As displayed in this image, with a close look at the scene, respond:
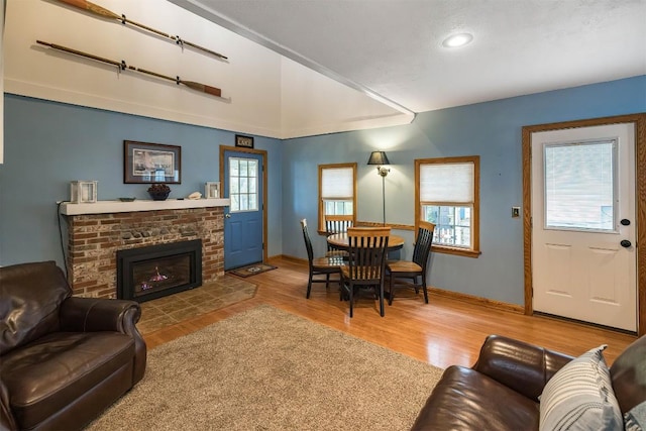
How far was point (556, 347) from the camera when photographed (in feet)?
8.84

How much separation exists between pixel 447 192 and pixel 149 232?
3902 mm

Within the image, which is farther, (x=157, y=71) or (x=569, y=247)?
(x=157, y=71)

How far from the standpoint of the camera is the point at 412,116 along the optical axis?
4.14 meters

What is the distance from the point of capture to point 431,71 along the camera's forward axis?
105 inches

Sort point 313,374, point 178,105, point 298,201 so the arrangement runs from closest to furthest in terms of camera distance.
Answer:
point 313,374 < point 178,105 < point 298,201

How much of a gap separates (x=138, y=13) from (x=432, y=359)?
4.75 metres

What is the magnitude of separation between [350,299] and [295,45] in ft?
8.14

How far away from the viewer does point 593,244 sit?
302 centimetres

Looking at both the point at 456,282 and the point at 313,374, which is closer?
the point at 313,374

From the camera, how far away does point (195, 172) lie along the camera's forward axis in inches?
185

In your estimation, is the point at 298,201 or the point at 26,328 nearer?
the point at 26,328

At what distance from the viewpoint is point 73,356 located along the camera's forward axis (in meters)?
1.71

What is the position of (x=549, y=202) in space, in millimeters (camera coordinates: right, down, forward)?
(2383, -138, 3232)

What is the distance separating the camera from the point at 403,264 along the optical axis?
387 cm

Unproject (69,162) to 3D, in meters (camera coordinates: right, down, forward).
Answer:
(-2.86, -0.60, 3.47)

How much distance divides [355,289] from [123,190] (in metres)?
3.28

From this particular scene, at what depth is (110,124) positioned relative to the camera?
3.77m

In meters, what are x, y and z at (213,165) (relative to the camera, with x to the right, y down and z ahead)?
(-1.76, -0.81, 4.93)

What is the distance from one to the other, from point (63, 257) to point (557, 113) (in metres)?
5.56

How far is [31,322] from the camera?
197 cm

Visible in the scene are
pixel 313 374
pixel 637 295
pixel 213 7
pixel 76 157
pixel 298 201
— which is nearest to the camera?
pixel 213 7

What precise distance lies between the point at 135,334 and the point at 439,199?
356cm
